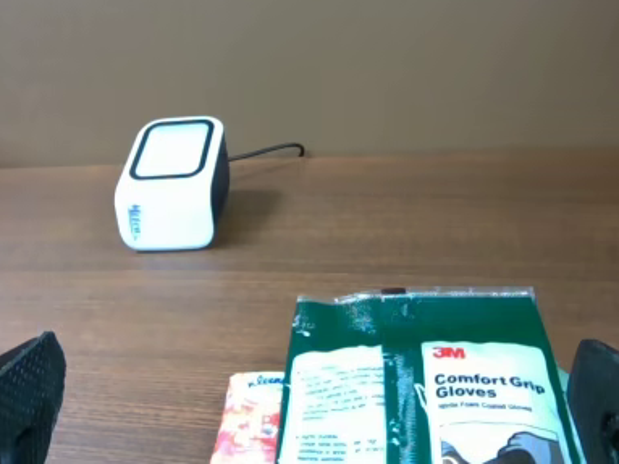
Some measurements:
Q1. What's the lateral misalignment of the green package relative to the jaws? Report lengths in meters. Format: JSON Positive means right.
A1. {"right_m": 0.050}

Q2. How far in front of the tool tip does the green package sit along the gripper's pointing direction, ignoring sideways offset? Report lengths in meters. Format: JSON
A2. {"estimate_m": 0.112}

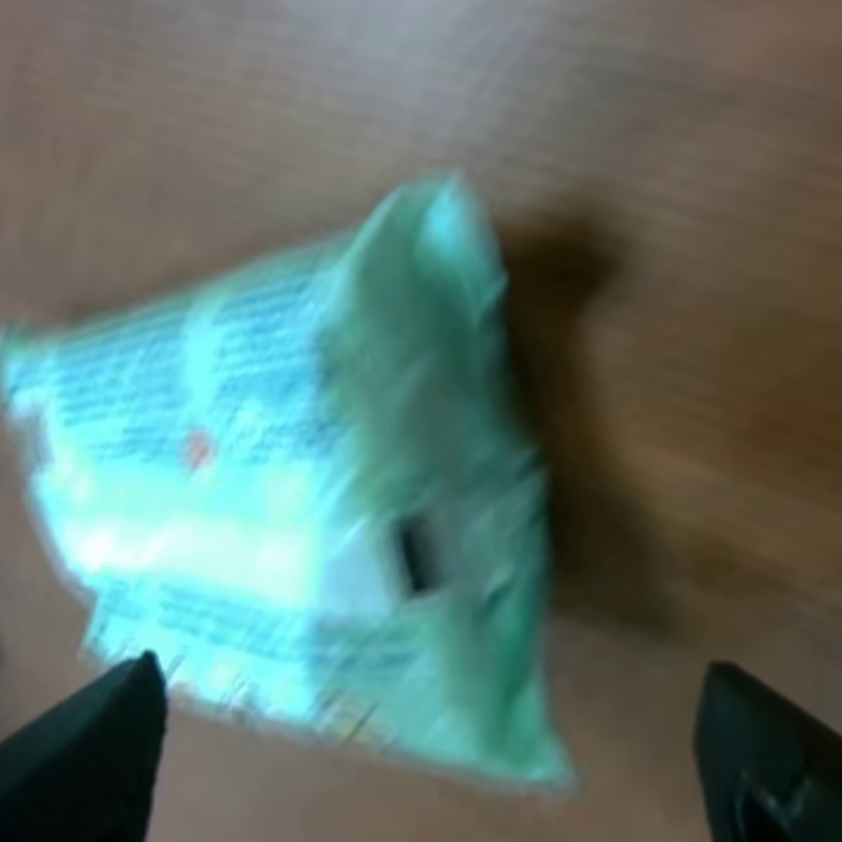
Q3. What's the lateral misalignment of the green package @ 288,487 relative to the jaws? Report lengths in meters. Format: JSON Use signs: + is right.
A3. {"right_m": -0.018}

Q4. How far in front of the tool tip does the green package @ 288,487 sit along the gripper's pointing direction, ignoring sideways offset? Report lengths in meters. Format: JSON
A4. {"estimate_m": 0.015}

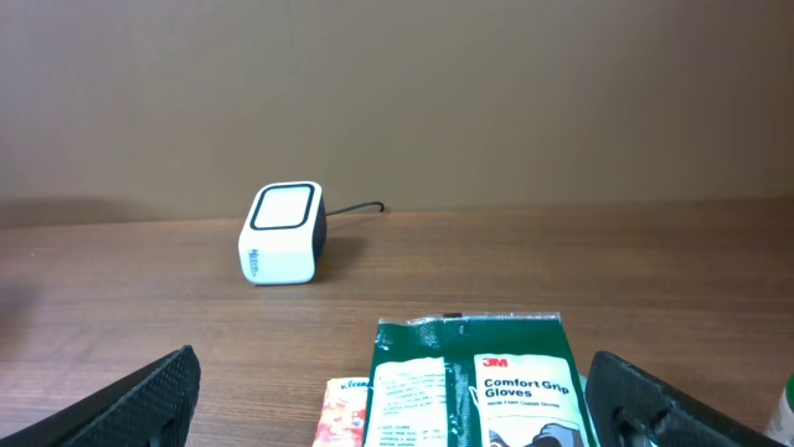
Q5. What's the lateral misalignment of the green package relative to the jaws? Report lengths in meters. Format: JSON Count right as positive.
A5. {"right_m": 0.051}

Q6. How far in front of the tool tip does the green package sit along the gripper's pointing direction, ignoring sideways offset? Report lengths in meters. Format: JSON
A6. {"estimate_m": 0.113}

